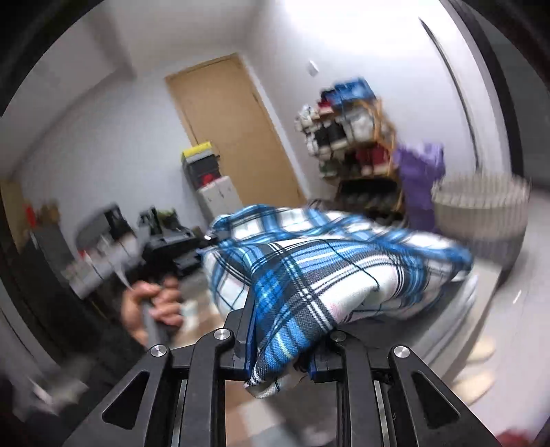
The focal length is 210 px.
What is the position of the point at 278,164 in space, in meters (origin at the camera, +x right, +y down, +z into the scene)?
(-0.026, -0.759, 2.117)

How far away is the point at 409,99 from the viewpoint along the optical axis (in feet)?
2.495

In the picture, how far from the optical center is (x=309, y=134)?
1.303 meters

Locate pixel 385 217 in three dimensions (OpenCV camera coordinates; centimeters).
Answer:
(60.2, -11.8, 112.8)

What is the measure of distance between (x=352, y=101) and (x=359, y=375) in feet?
3.657

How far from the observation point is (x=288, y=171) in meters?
2.170

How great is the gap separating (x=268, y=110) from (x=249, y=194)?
0.944 m

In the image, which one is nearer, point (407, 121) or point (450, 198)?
point (450, 198)

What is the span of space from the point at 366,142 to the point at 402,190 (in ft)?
1.030

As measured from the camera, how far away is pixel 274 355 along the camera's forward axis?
76mm

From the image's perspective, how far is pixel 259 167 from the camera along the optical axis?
80.60 inches

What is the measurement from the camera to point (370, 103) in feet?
2.856

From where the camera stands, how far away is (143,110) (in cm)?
148.2

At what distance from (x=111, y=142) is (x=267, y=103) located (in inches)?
65.44

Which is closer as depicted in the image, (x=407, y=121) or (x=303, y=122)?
(x=407, y=121)

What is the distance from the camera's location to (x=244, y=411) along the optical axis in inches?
9.28

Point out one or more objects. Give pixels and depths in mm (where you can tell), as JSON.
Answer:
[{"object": "woven basket", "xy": [481, 206]}, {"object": "door", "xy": [234, 138], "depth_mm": 1899}]

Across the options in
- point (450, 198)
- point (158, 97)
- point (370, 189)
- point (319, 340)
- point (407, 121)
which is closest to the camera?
point (319, 340)
